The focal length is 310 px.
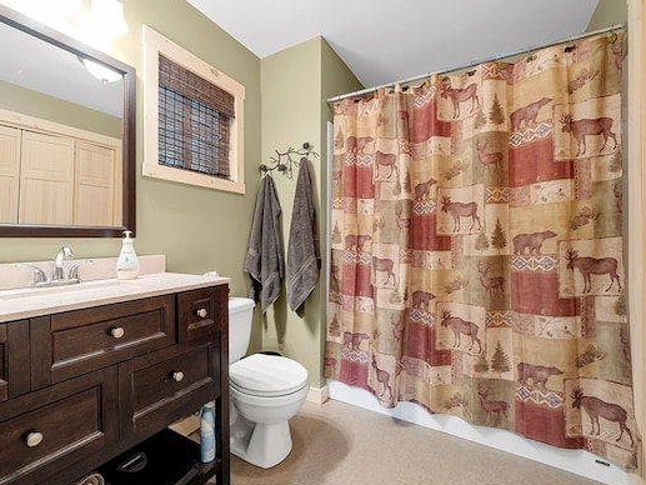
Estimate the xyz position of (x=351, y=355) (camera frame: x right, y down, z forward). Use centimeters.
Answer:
(18, 76, 209)

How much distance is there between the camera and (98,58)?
1287mm

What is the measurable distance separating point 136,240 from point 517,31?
8.83ft

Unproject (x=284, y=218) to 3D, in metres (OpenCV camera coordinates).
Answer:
(-0.29, -0.18, 2.19)

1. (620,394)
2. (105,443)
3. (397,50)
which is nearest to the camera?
(105,443)

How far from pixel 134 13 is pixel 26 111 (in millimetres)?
740

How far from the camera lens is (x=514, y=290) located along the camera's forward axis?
5.39ft

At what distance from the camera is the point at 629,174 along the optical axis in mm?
1423

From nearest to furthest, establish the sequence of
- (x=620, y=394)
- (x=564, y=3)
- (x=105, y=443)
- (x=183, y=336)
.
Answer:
(x=105, y=443) → (x=183, y=336) → (x=620, y=394) → (x=564, y=3)

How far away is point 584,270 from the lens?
4.97 ft

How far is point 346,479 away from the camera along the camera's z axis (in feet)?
4.75

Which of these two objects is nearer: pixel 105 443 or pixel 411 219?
pixel 105 443

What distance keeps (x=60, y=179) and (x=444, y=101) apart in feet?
6.54

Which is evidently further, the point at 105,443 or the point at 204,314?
the point at 204,314

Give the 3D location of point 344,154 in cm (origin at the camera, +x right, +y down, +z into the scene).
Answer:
(13, -61, 210)

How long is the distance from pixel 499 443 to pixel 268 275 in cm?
162

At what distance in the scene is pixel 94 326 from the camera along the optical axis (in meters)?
0.87

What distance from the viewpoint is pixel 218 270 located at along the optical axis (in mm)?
1907

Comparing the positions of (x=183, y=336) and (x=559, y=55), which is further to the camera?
(x=559, y=55)

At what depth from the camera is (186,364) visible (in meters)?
1.16

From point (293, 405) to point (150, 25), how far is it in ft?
6.67

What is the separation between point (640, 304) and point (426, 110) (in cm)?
136

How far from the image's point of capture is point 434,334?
183 centimetres
